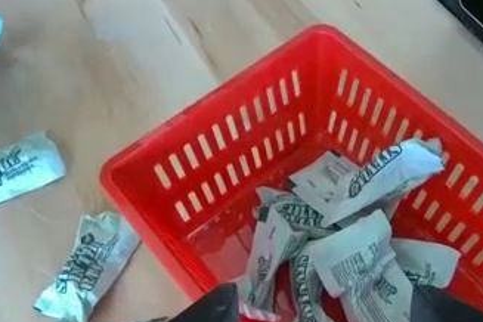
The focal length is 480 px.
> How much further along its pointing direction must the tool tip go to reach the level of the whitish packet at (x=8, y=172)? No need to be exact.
Around 130 mm forward.
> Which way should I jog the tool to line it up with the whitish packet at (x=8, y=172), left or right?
left
